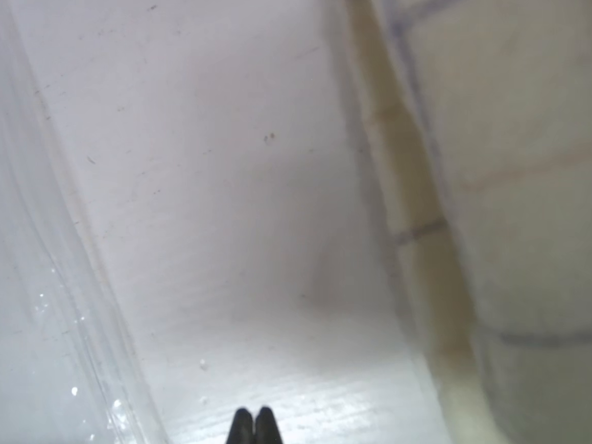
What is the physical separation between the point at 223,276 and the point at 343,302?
0.043 m

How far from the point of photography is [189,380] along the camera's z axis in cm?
12.5

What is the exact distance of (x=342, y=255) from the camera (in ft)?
0.397

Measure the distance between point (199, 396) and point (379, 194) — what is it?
0.311 ft

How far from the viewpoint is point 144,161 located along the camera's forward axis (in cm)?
12.1

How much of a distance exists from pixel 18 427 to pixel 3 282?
0.058 meters

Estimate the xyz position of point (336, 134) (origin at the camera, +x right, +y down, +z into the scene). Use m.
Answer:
(0.013, -0.027, 0.119)

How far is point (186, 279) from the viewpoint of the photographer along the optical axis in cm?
12.3

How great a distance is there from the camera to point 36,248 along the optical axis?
0.406ft

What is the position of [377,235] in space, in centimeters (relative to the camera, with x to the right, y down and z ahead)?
(2.6, 0.4, 12.0)

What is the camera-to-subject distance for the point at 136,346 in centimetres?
12.4

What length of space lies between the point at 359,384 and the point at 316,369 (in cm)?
1.5

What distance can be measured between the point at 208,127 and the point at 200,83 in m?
0.015

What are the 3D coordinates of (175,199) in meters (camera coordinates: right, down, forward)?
(-0.044, -0.008, 0.121)

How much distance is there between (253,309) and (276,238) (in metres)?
0.025

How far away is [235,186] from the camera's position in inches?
4.75

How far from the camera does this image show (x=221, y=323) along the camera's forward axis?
123 mm

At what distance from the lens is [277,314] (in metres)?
0.123
